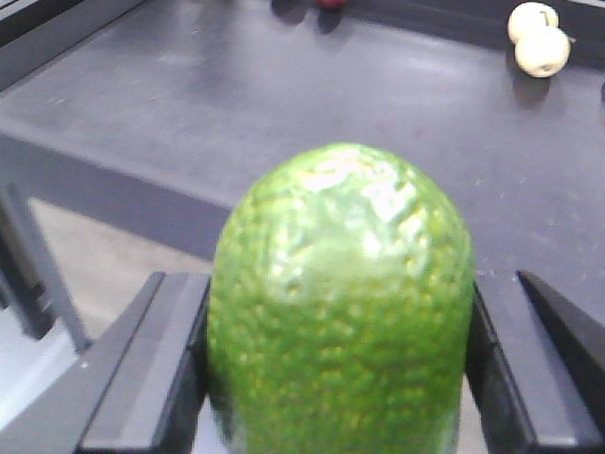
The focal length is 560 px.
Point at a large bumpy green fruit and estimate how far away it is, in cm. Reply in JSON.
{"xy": [344, 282], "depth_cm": 9.7}
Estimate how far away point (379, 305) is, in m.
0.10
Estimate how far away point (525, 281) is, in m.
0.12
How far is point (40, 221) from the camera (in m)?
0.94
